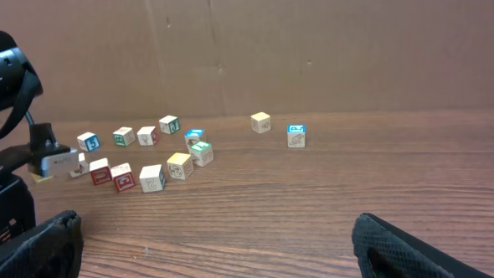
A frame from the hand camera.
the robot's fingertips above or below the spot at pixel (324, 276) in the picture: Above.
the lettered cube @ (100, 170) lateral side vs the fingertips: Left.
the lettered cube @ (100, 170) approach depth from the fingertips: 0.309 metres.
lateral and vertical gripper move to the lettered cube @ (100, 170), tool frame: Left: 0.208 metres, then down: 0.185 metres.
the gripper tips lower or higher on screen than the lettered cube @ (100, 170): Lower.
